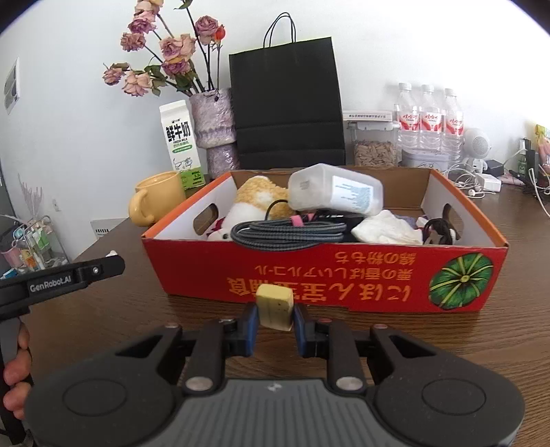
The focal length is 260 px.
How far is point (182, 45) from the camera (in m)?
0.399
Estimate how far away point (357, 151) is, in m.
0.515
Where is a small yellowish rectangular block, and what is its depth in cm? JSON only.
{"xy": [276, 306], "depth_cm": 13.6}
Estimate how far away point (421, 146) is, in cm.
51.4
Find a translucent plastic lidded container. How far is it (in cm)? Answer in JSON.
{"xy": [335, 193], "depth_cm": 22.1}
